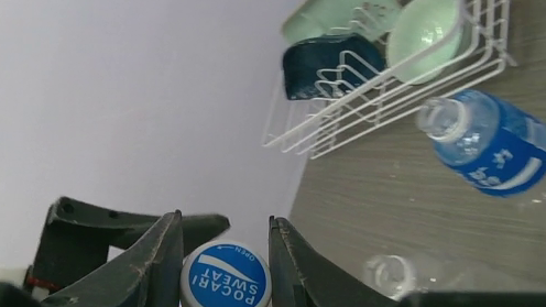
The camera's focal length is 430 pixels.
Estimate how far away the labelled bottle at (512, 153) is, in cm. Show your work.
Actual span ~ 6.3 cm
Endpoints: (490, 194), (533, 117)
Apparent span = sqrt((533 - 490)**2 + (194 - 117)**2) = 88 px
Depth = focal length * actual span / apparent span = 430 * 6.3 / 88 = 30.8 cm
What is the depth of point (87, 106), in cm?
74.7
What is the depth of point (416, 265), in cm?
52.6
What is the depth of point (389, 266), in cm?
31.3
